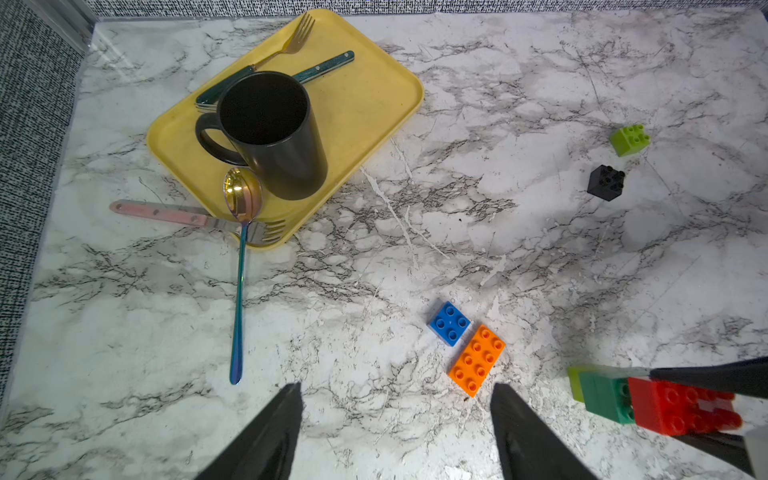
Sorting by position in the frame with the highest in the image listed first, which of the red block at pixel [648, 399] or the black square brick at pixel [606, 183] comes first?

The black square brick.

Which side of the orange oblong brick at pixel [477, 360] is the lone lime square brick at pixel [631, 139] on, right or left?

Right.

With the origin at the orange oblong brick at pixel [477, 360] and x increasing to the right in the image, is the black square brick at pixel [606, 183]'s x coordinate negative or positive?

Positive.

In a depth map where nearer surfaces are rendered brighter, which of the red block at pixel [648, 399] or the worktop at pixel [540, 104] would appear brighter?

The red block.

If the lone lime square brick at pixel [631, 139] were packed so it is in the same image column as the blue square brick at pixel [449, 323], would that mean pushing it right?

No.

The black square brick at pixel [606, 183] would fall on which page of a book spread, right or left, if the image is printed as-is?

Right.

